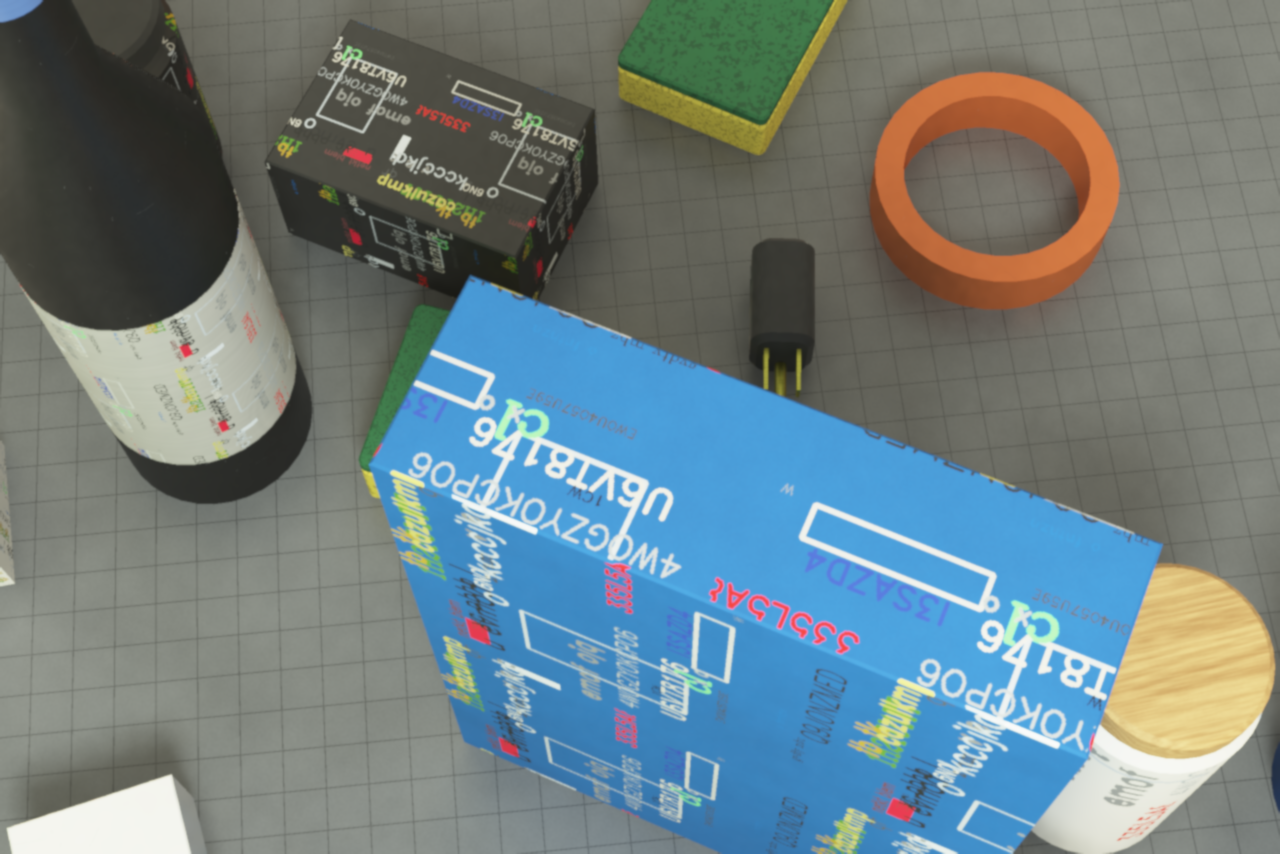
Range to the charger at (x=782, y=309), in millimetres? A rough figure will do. The camera sees the charger at (x=782, y=309) at a depth of 760 millimetres.
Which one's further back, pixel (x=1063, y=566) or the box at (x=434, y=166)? Of pixel (x=1063, y=566) and the box at (x=434, y=166), the one farther from the camera is the box at (x=434, y=166).
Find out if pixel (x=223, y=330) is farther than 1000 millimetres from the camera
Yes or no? No.
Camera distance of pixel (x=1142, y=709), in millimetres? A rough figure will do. Seen from the camera, pixel (x=1142, y=709) lies at a depth of 579 millimetres.
